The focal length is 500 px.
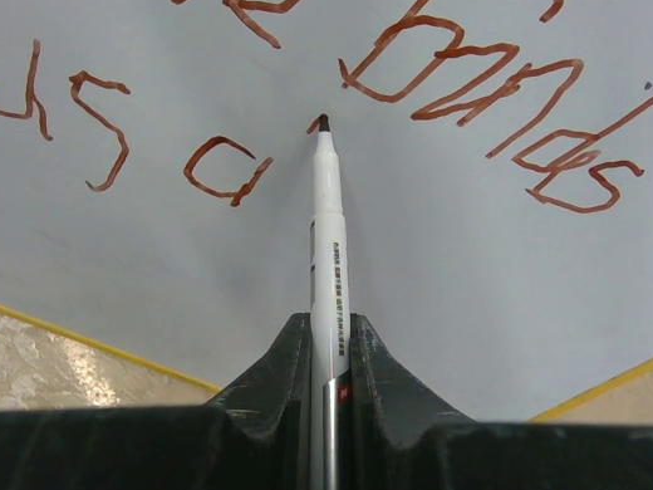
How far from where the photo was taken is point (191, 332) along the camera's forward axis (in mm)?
249

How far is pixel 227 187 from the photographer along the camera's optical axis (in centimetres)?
18.1

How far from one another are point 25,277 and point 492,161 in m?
0.216

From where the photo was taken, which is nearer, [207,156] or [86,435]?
[86,435]

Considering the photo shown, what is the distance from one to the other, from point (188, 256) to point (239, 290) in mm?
27

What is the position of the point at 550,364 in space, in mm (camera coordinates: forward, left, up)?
(226, -105, -56)

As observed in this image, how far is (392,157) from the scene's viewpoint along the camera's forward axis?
0.162m

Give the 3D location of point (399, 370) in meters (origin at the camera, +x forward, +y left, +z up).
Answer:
(0.101, -0.015, -0.026)

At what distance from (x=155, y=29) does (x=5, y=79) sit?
58 millimetres

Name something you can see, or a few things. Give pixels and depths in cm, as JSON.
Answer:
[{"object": "slim white marker", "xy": [327, 234], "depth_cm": 13.3}]

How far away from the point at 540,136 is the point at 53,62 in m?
0.152

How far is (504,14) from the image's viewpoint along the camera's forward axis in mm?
129

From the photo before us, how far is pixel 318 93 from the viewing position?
151mm

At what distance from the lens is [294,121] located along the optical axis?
0.520 ft

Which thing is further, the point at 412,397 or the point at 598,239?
the point at 598,239

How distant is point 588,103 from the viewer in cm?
14.1

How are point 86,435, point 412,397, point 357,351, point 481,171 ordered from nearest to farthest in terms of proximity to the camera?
point 86,435, point 412,397, point 357,351, point 481,171

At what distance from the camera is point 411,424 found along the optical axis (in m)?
0.072
